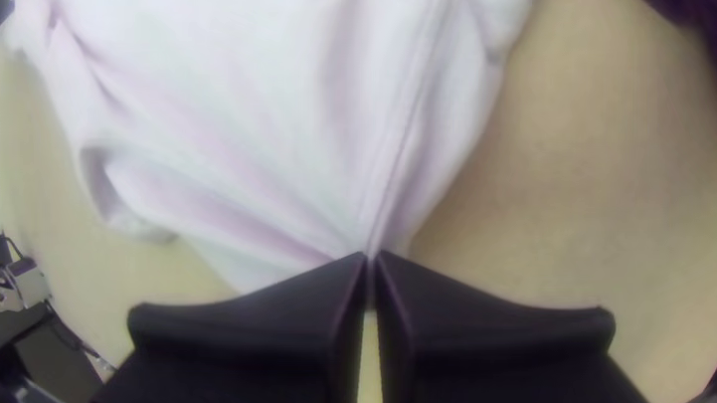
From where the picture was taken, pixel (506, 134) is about 131 millimeters away.
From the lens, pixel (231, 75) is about 145 millimeters away.
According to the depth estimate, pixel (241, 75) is 144 millimeters from the camera.
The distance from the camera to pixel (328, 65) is 130 millimeters.
